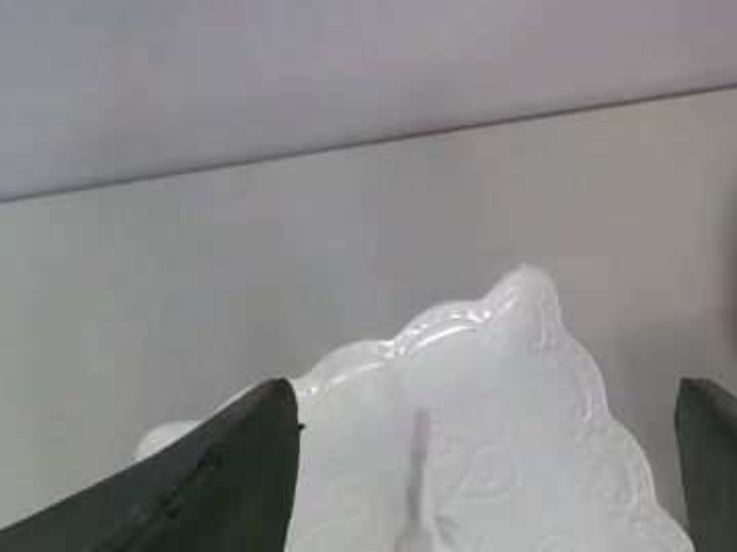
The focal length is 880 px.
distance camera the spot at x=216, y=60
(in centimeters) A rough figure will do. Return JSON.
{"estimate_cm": 55}
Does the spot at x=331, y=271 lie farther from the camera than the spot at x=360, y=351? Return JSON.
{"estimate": true}
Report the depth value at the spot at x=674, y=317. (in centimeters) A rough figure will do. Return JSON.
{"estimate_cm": 57}
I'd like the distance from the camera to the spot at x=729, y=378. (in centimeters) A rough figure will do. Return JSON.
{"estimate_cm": 55}
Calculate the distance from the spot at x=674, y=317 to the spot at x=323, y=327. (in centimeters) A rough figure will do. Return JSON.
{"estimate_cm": 23}
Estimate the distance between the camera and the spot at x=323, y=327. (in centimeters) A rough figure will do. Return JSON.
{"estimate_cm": 59}
